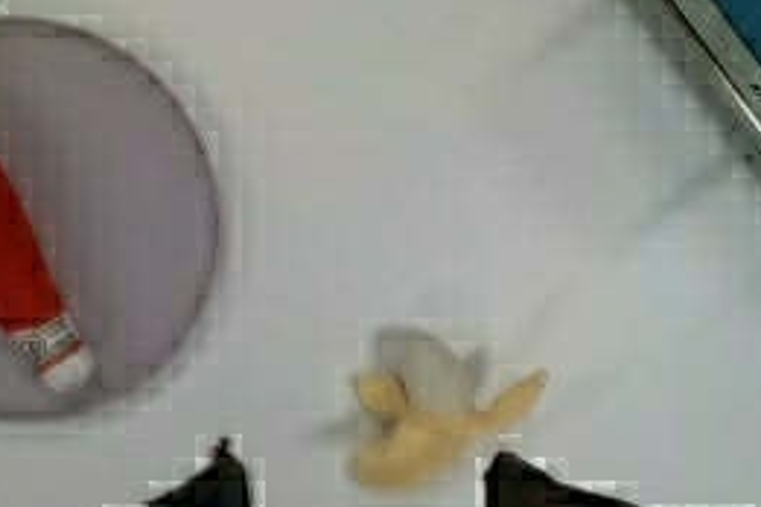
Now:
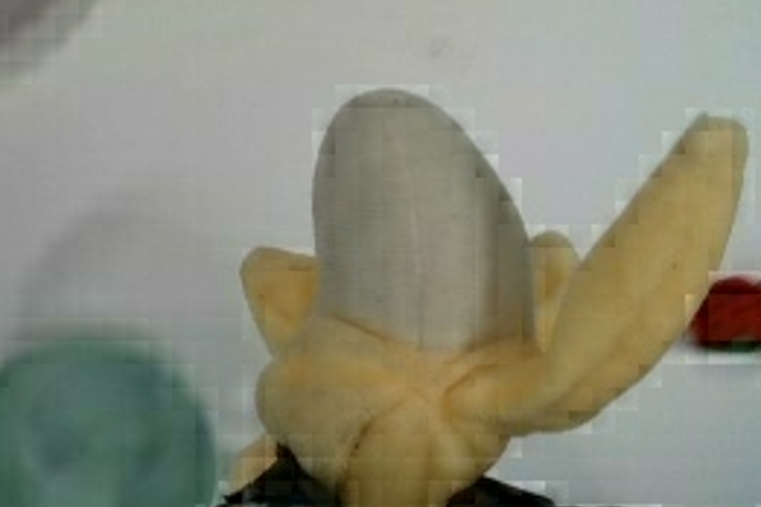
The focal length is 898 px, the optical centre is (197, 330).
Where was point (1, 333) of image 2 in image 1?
out of view
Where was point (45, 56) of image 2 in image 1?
out of view
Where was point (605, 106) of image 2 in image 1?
out of view
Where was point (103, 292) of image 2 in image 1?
out of view
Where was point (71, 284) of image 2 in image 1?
out of view
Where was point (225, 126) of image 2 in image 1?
out of view
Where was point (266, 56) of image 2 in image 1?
out of view
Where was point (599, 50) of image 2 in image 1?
out of view
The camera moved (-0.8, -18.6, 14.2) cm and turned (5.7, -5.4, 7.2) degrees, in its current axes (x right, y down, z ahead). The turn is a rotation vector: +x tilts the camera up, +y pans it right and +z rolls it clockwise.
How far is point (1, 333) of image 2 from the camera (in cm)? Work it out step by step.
Match in image 1: out of view, so can't triangulate
Depth by eye: about 45.9 cm
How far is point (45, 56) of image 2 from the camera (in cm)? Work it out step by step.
Match in image 1: out of view, so can't triangulate
Depth by eye: about 47.6 cm
